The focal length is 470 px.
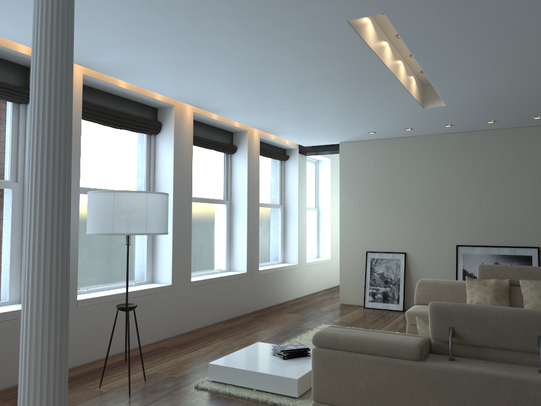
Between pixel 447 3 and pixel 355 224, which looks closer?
pixel 447 3

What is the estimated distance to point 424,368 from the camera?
9.61 ft

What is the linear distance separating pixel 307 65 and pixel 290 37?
71cm

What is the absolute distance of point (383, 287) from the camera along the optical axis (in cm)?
812

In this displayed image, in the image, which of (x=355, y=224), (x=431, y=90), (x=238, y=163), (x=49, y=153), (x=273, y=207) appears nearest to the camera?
(x=49, y=153)

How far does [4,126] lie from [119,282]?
2.19 meters

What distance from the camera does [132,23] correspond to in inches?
143

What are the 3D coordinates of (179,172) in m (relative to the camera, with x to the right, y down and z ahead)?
(-1.20, -0.41, 6.19)

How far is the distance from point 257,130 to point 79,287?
159 inches

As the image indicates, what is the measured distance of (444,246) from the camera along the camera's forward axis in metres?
7.78

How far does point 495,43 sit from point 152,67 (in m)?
3.14

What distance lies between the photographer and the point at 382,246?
326 inches

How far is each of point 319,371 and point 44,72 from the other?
99.4 inches

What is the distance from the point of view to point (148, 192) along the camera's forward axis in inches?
155

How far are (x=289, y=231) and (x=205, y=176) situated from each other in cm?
277

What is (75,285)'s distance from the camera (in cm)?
474

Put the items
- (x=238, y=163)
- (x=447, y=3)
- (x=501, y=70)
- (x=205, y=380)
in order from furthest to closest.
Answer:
(x=238, y=163) → (x=501, y=70) → (x=205, y=380) → (x=447, y=3)

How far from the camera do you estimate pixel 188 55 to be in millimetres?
4304

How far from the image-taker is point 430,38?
153 inches

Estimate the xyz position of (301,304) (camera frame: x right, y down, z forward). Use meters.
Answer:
(0.56, 1.85, 8.54)

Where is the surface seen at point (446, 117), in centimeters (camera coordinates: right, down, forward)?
(250, -122, 667)

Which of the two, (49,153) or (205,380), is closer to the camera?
(49,153)

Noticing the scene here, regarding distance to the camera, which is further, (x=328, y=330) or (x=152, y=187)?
(x=152, y=187)
